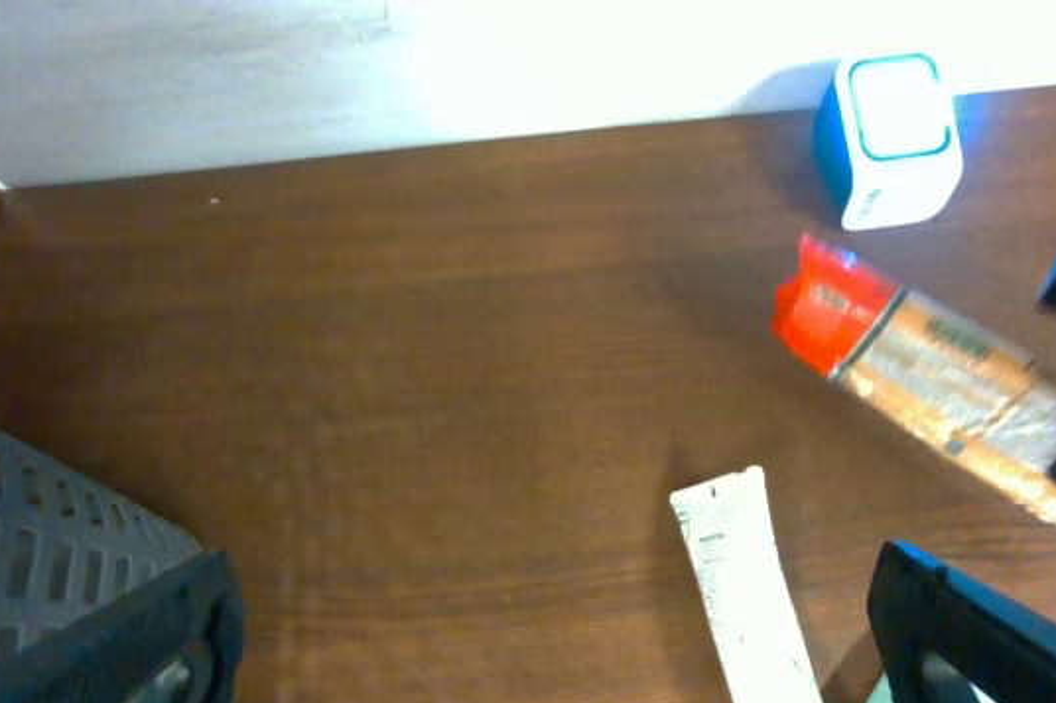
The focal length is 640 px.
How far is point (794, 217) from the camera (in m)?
0.564
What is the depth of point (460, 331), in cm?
53.4
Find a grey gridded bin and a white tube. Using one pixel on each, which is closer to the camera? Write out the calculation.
Grey gridded bin: pixel (42, 544), depth ~ 27.6 cm
White tube: pixel (722, 505), depth ~ 44.1 cm
Depths: 27.6 < 44.1
Answer: grey gridded bin
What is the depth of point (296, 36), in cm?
50.4
